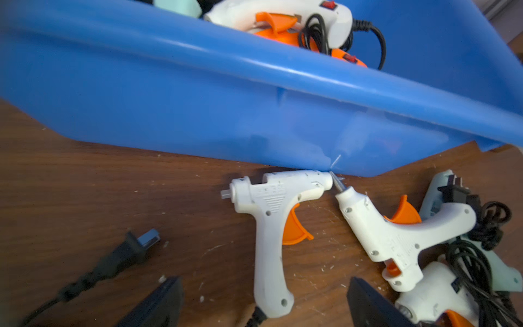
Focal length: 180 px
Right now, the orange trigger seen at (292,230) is 7.7 centimetres from the gripper tips.
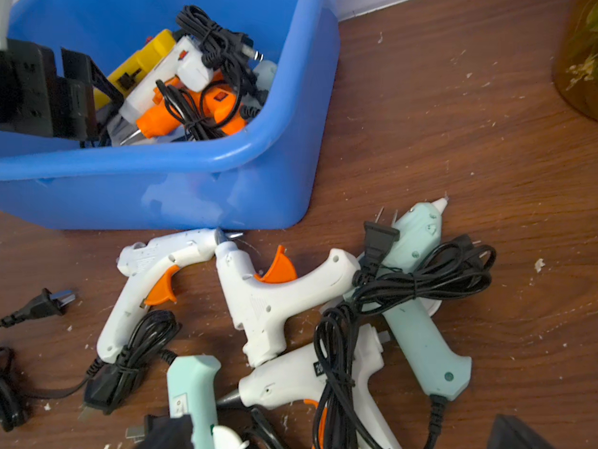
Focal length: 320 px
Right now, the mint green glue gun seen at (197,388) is 16.7 centimetres from the gripper tips.
